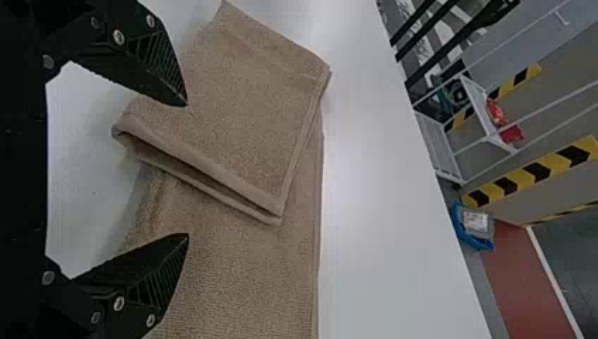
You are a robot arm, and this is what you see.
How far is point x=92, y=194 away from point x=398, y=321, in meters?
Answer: About 0.308 m.
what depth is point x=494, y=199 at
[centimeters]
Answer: About 202.7 cm.
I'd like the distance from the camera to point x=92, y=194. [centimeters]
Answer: About 22.7 cm.
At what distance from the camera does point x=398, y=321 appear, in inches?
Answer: About 12.6 in.
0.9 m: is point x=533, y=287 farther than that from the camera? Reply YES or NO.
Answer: YES.
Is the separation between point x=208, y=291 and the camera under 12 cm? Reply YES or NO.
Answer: NO.
